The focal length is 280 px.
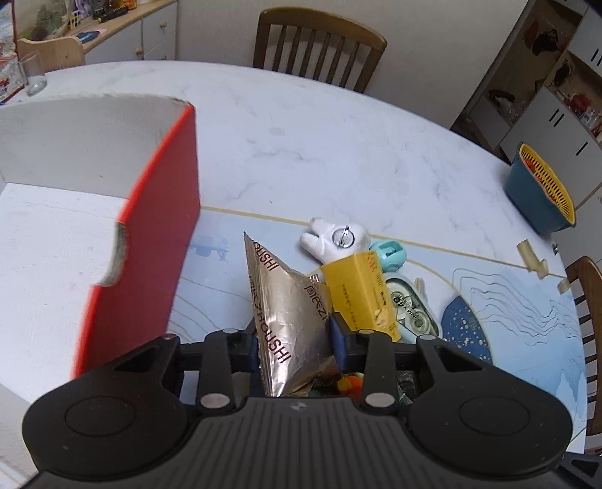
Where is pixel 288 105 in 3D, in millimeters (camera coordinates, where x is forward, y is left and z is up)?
(355, 13, 201)

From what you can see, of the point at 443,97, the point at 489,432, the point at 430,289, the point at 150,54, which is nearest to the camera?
the point at 489,432

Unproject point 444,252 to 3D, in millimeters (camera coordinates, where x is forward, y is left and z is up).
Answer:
(284, -163, -3)

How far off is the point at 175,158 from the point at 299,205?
5.66 inches

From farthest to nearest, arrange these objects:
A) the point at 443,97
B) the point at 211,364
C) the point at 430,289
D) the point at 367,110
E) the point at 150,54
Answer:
the point at 443,97 → the point at 150,54 → the point at 367,110 → the point at 430,289 → the point at 211,364

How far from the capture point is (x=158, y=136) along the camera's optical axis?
0.168 metres

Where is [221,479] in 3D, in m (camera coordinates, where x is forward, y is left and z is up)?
(0.036, 0.014, -0.040)

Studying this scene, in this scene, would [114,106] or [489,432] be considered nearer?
[489,432]

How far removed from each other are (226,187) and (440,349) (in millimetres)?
232

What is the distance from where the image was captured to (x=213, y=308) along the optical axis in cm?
20.0

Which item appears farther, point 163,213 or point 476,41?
point 476,41

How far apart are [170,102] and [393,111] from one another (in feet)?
1.312

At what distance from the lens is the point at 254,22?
0.770 meters

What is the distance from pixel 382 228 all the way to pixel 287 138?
15.3 cm

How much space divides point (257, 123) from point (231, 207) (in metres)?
0.138

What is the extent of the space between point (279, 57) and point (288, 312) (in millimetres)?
1027

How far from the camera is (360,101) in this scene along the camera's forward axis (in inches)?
16.18

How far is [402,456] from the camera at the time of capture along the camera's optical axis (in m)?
0.041

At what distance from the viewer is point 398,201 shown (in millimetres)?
306

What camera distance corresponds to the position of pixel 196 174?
0.194 m

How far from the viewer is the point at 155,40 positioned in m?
0.632

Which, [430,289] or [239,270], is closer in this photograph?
[239,270]

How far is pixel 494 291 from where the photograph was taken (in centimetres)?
27.7
